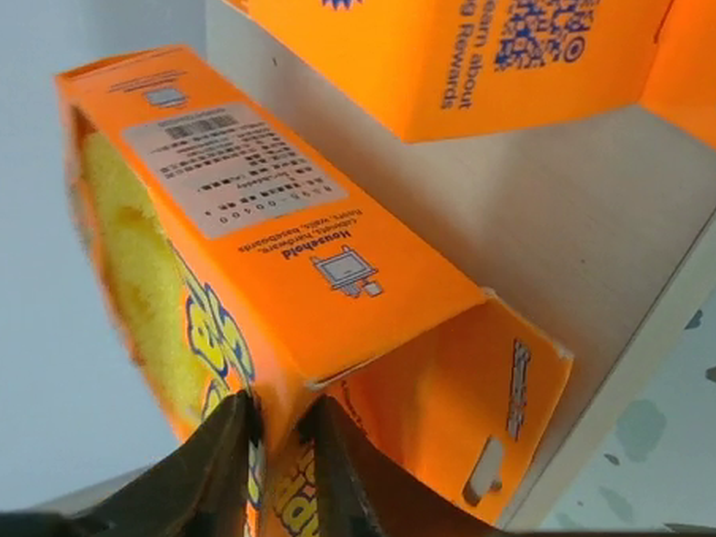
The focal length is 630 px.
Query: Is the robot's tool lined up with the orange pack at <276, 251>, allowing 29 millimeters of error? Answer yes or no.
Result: no
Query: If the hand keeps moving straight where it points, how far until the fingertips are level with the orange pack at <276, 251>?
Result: 0.012 meters
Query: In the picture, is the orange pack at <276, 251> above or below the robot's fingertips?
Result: above
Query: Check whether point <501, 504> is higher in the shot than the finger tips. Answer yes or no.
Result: no
